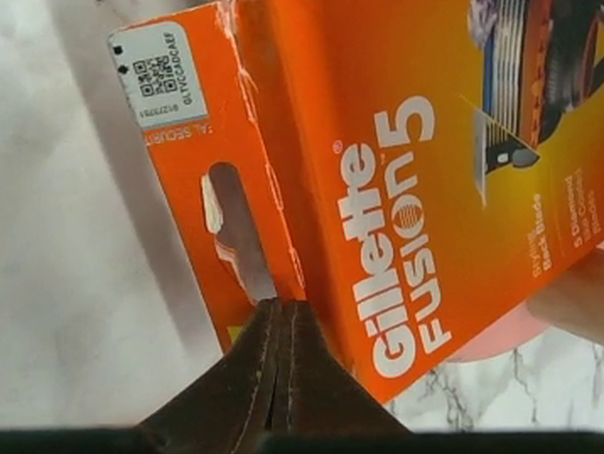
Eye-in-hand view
> What depth does the camera see the spot at pixel (171, 196) at?
13.2 centimetres or so.
> depth of the spot at pixel (500, 286)
Its depth is about 16.5 centimetres.
> Please compute the straight-line distance between the spot at pixel (142, 223) and the spot at pixel (194, 304).
My estimate is 2.9 centimetres.
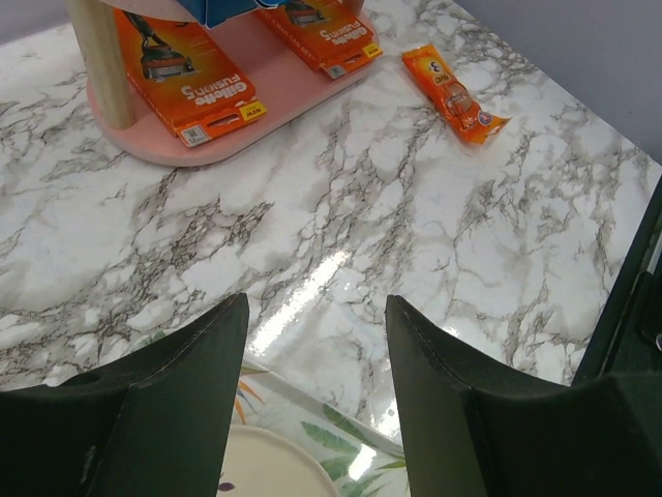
> What depth does the camera see the spot at pixel (398, 226) at?
47.3 centimetres or so.
> depth of the spot at pixel (247, 391)
Its depth is about 35.0 centimetres.
> Please compute the straight-line distance between the spot at pixel (469, 196) and the spot at pixel (398, 226).
My estimate is 12.0 centimetres.
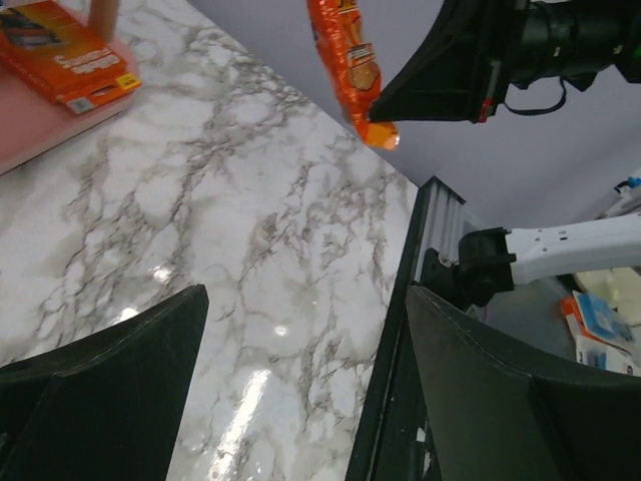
> What depth does the camera see the spot at pixel (347, 28) at?
28.6 centimetres or so.
> depth of the spot at pixel (550, 378)
Its depth is about 6.3 centimetres.
> Please compute the straight-line distance between the spot at pixel (550, 378) and the spot at pixel (347, 28).
My estimate is 28.7 centimetres.
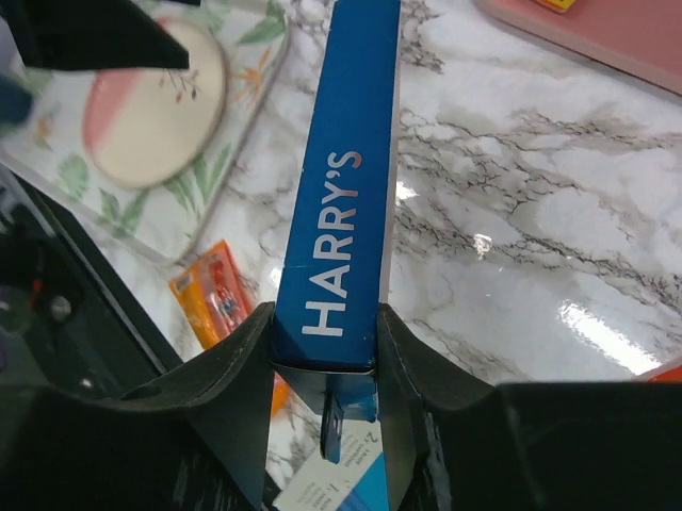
> What depth does the camera see the spot at pixel (604, 77) at?
31.6 centimetres or so.
> depth of the spot at pixel (87, 19)
Its depth is about 22.7 centimetres.
> Please compute the straight-line distance between the spot at pixel (183, 36) and the spot at pixel (218, 259).
My estimate is 26.9 centimetres.
